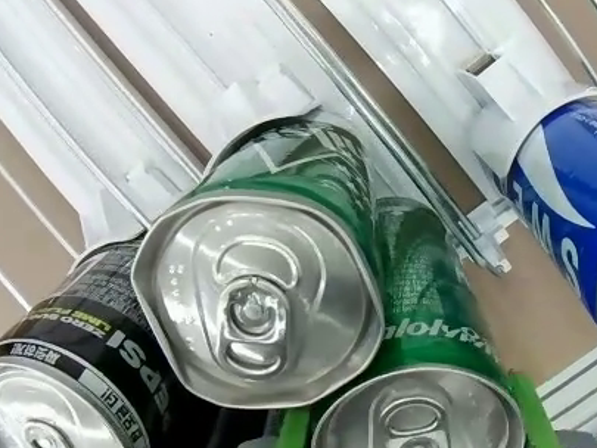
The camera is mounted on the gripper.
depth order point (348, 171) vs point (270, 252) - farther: Point (348, 171).
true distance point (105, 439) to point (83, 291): 0.05 m.
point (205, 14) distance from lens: 0.22 m.
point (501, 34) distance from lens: 0.20 m.
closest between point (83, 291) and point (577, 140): Point (577, 140).
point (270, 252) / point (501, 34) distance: 0.16 m.
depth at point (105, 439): 0.12 m.
